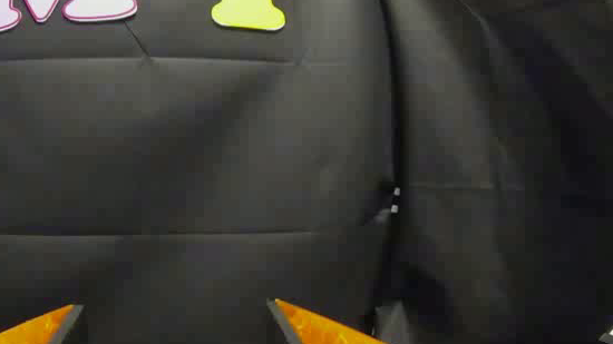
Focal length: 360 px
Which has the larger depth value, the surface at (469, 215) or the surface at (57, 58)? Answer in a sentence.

The surface at (469, 215) is farther.

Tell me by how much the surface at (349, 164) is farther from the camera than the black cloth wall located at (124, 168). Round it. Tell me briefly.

About 9in.

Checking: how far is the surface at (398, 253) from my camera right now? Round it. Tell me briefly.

Close to 34in.

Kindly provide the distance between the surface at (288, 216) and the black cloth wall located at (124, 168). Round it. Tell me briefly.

About 14in apart.

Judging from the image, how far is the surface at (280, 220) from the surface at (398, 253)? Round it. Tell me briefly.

roughly 13in

